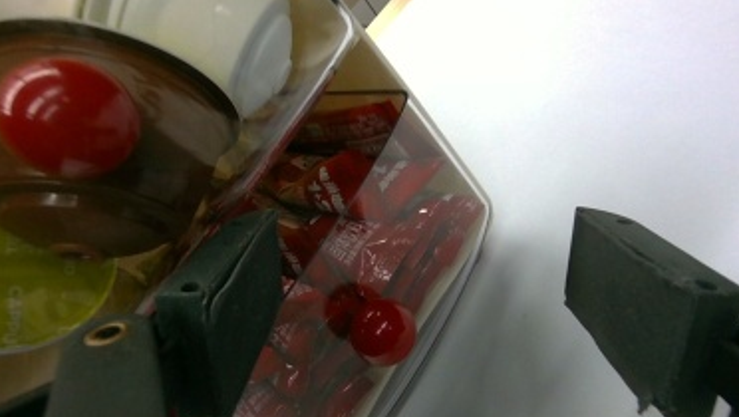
**Let me know the depth of the small red ball at pixel (380, 330). I need it in m.**
0.110 m.

